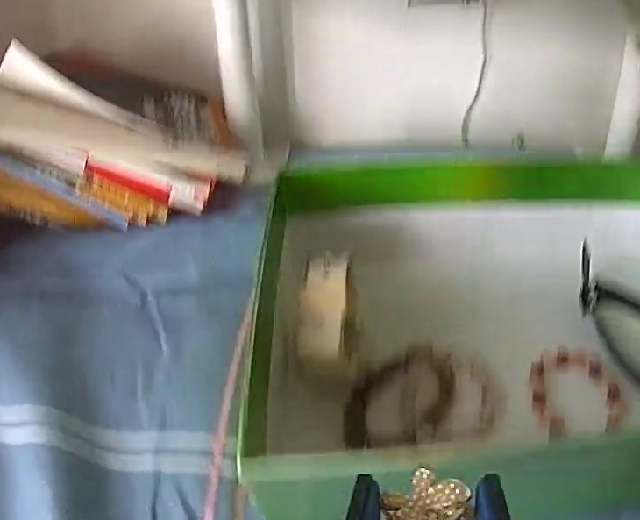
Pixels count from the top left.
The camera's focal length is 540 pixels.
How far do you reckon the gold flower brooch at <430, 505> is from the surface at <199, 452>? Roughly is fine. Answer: 17 centimeters
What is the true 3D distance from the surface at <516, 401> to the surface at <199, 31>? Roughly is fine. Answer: 43 centimeters
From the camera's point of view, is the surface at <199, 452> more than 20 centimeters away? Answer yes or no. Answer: yes
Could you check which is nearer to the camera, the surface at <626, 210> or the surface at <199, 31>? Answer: the surface at <626, 210>
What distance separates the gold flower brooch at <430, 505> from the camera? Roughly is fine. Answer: 11 centimeters
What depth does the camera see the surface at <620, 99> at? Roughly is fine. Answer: 42 centimeters
